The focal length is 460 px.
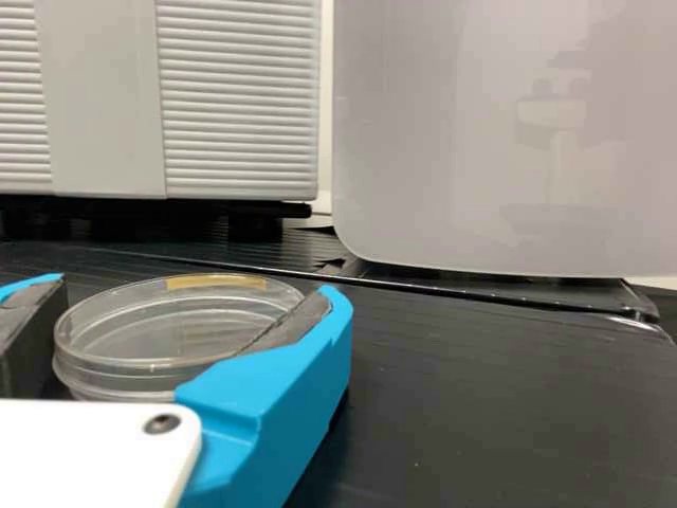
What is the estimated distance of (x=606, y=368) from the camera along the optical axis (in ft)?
0.47

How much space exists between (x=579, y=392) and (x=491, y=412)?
29mm

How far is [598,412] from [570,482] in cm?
3.0

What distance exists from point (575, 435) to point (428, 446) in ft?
0.12

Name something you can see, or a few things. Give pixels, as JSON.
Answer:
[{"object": "clear round petri dish", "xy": [160, 331]}, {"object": "smooth white box", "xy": [497, 127]}]

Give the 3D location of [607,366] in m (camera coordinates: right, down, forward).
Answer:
(0.083, 0.035, 0.144)

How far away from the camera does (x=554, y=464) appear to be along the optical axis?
105 mm

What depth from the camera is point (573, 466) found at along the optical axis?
105mm

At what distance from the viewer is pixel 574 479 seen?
101 millimetres

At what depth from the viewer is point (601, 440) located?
113 mm

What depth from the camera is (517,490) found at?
0.10 m

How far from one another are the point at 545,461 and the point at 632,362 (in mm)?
63

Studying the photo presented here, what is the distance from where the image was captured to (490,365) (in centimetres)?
14.3

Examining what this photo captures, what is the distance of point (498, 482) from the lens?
100 millimetres

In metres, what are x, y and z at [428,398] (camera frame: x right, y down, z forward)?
(0.025, 0.040, 0.126)
